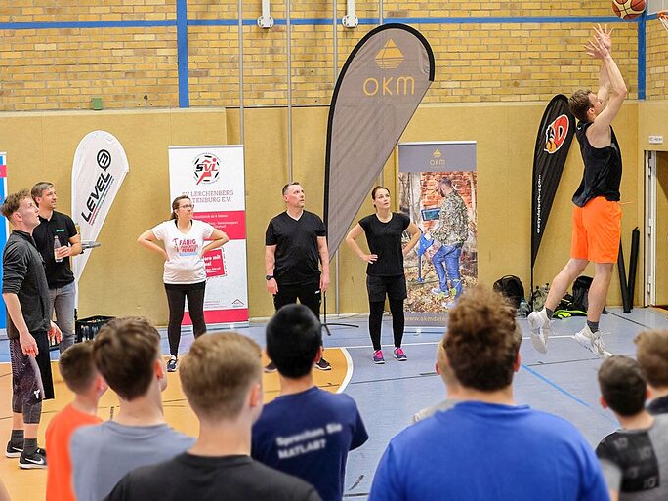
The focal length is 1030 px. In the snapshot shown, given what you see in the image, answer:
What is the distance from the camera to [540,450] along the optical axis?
2703 mm

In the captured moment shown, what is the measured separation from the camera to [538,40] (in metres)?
12.5

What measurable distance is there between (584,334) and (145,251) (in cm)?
550

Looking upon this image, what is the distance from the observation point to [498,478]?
2.68 meters

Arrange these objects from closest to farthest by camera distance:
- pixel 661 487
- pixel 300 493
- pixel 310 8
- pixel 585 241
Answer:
pixel 300 493 → pixel 661 487 → pixel 585 241 → pixel 310 8

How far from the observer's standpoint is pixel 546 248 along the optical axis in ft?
41.4

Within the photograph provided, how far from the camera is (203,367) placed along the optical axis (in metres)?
2.70

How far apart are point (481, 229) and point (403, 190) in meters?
1.45

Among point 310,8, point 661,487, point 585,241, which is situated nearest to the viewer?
point 661,487

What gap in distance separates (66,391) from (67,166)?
3.39 m

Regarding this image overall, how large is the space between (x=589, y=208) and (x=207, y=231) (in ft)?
11.1

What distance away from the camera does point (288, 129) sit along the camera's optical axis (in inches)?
473

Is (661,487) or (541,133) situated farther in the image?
(541,133)

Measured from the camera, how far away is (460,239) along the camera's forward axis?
11.7 meters

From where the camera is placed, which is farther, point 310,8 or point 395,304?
point 310,8

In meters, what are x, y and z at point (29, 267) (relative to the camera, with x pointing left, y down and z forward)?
(1.95, 0.11, 6.54)

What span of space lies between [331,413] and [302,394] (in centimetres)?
11

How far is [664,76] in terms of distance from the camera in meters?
12.2

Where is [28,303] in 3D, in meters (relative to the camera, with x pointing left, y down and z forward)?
(1.97, 0.34, 6.59)

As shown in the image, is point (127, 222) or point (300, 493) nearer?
point (300, 493)

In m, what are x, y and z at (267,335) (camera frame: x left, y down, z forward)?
(0.22, 0.28, 3.45)

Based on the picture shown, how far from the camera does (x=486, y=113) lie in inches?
485

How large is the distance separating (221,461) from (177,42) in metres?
9.76
